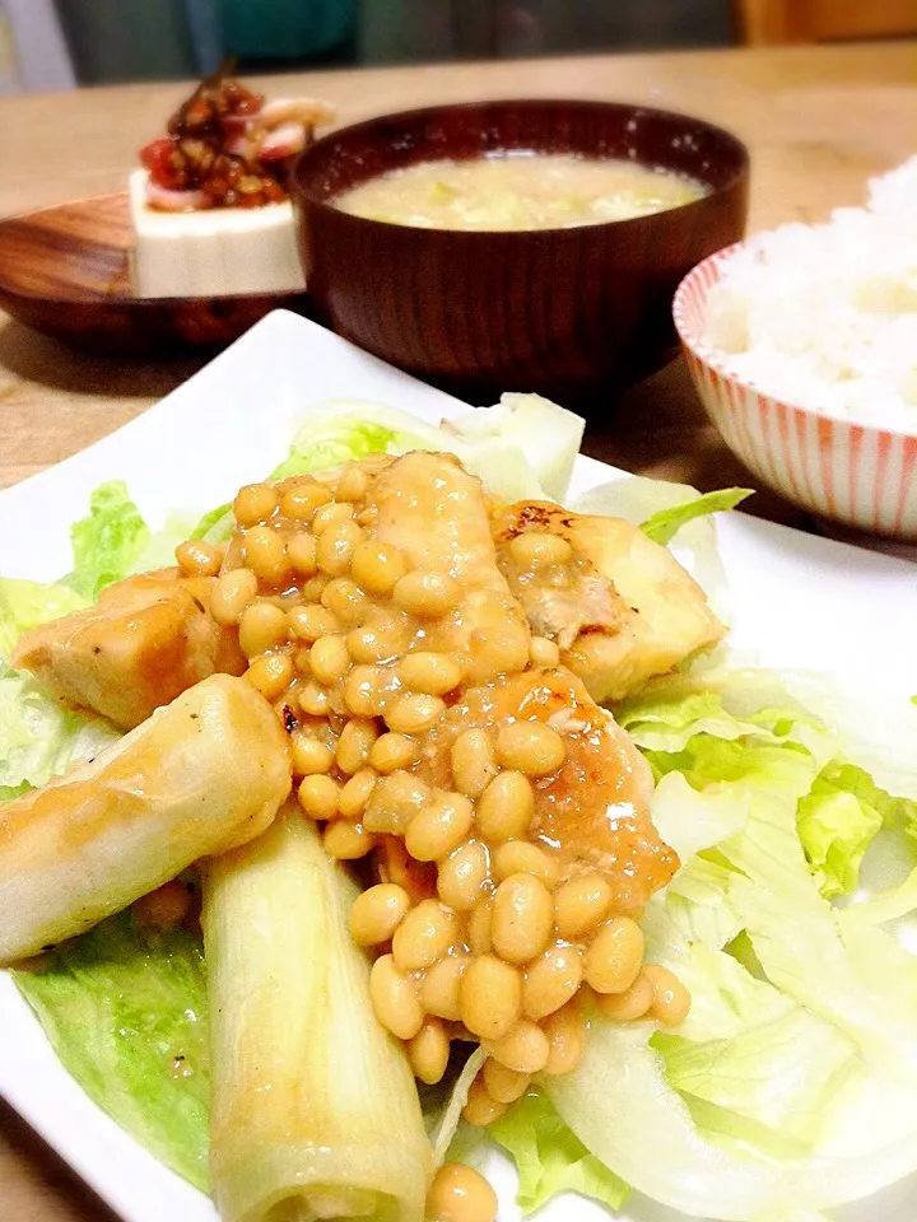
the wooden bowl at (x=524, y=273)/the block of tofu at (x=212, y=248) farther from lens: The block of tofu
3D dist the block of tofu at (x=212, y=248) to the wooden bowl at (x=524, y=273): 13.5 centimeters
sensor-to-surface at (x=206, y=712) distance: 29.9 centimeters
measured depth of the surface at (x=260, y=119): 52.8 centimeters
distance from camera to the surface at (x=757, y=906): 32.0 centimeters
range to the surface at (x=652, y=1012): 29.8 centimeters
